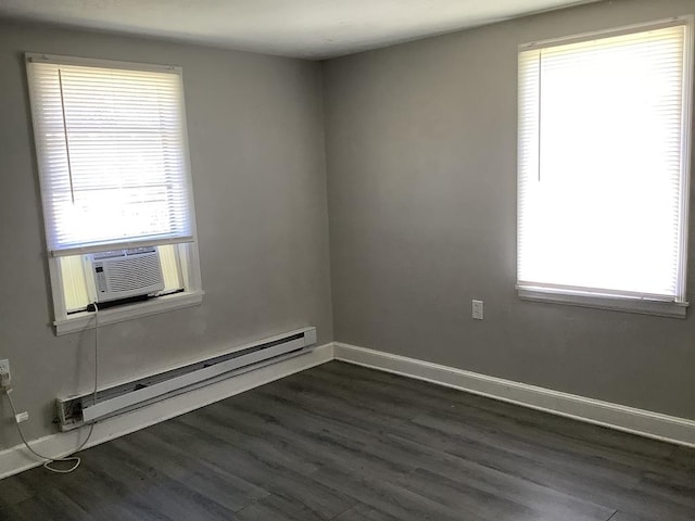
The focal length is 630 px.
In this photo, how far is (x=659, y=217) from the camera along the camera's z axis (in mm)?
3129

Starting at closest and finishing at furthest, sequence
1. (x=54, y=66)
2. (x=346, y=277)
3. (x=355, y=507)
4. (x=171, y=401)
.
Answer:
(x=355, y=507) < (x=54, y=66) < (x=171, y=401) < (x=346, y=277)

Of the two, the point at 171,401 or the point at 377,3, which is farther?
the point at 171,401

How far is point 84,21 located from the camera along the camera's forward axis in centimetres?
313

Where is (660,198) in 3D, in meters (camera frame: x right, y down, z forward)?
(1.56, -0.31, 3.12)

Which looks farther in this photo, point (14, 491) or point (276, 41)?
point (276, 41)

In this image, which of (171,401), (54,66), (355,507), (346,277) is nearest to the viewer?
(355,507)

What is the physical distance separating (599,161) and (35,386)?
3.19 m

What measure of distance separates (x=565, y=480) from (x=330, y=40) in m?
2.77

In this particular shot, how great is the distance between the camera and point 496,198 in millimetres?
3736

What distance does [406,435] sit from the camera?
3443 millimetres

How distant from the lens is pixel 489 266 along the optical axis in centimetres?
385

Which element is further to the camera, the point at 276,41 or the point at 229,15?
the point at 276,41

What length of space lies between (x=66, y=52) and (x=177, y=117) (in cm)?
71

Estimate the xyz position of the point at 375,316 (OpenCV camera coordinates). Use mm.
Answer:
(201, 406, 4551)

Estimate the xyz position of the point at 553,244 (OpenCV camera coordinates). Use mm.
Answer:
(1154, -88, 3518)

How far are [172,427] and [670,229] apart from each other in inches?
116

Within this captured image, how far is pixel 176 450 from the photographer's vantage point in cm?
339

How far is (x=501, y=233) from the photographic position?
375 cm

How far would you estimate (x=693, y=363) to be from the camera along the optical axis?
10.3 feet

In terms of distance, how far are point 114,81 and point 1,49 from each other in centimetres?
58

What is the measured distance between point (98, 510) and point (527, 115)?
2.97m

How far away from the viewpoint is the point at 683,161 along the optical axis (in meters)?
3.02
